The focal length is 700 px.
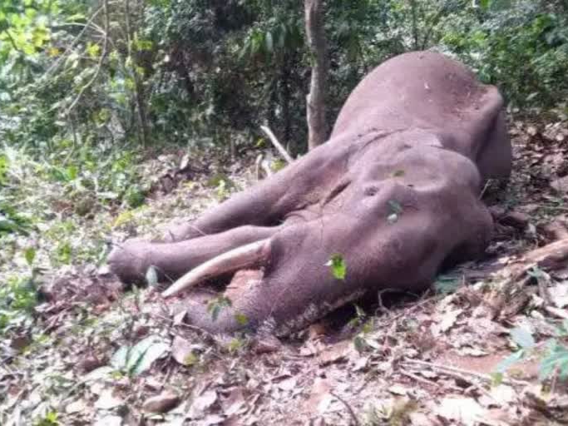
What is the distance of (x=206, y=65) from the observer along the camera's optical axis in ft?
22.7

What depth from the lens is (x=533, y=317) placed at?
273cm

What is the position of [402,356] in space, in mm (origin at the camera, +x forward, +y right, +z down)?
(2653, 449, 541)

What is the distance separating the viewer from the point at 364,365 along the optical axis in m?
2.69

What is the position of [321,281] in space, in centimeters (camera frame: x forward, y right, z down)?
(305, 16, 30)

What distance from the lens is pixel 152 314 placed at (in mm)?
3175

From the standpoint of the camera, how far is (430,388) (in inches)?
95.6

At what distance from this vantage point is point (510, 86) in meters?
6.04

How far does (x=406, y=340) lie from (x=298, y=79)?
421 centimetres

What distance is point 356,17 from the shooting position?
237 inches

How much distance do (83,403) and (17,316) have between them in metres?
0.97

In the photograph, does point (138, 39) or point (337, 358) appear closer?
point (337, 358)

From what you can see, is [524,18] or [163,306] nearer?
[163,306]

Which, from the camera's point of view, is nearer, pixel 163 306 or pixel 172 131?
pixel 163 306

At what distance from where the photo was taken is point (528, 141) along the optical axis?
17.5ft

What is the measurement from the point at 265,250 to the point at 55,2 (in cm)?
586

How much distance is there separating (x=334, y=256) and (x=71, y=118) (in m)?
5.40

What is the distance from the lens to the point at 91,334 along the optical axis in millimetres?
3137

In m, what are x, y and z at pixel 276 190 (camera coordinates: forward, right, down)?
(3.70, -0.04, -0.12)

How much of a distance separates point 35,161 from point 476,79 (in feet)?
15.4

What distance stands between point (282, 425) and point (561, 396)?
918 millimetres

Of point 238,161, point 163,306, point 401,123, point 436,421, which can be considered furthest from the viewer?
point 238,161

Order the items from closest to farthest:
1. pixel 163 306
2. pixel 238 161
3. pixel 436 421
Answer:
pixel 436 421 → pixel 163 306 → pixel 238 161
